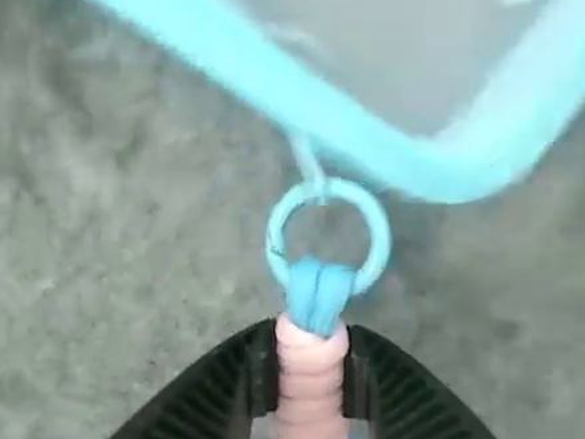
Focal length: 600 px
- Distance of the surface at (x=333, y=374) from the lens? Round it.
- 13 centimeters
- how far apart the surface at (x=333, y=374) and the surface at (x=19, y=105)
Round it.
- 9 centimeters
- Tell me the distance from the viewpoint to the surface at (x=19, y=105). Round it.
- 15 centimeters
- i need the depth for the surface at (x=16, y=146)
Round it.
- 15 centimeters
